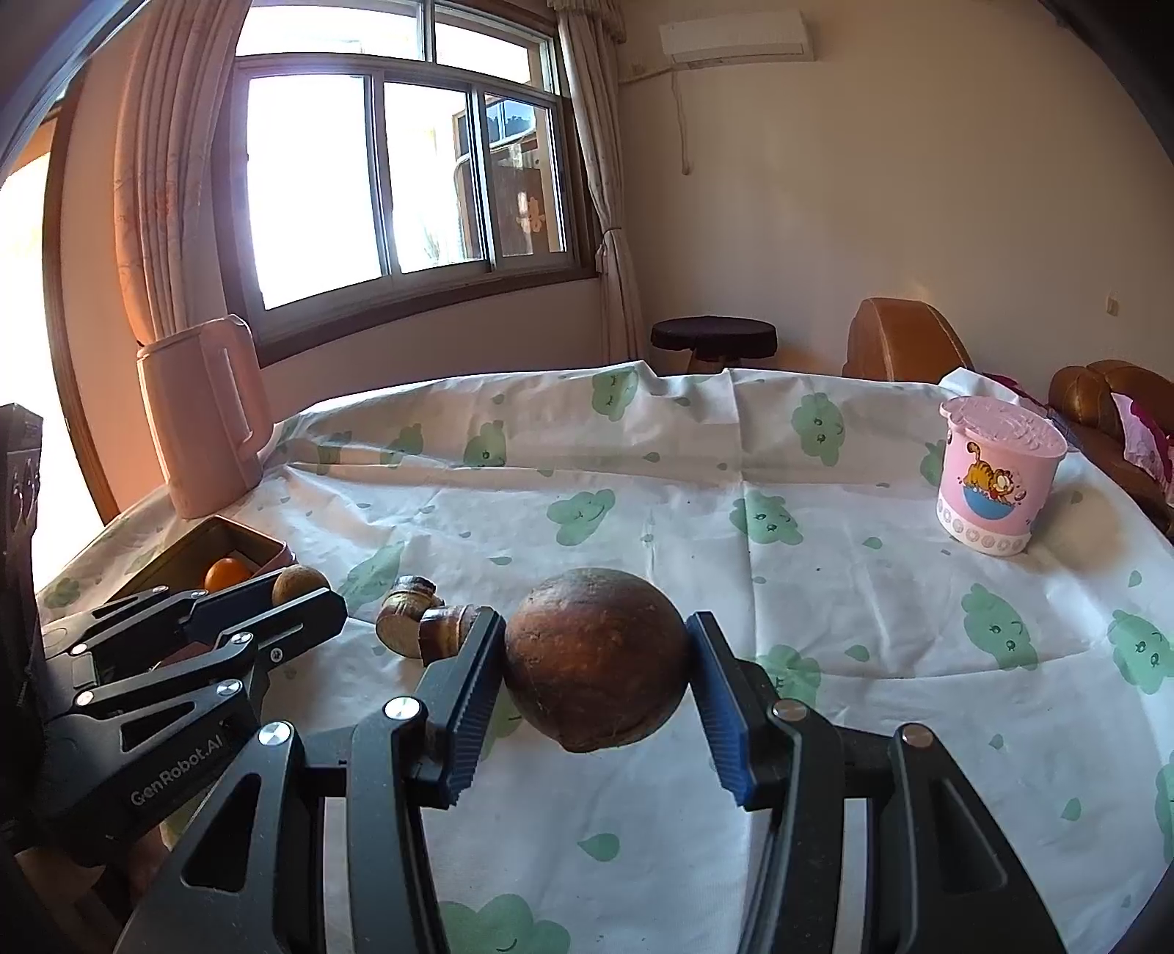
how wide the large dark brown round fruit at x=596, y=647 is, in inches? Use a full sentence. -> The estimated width of the large dark brown round fruit at x=596, y=647 is 1.7in.
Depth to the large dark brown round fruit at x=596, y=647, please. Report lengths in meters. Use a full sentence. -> The distance between the lens and the large dark brown round fruit at x=596, y=647 is 0.094m.
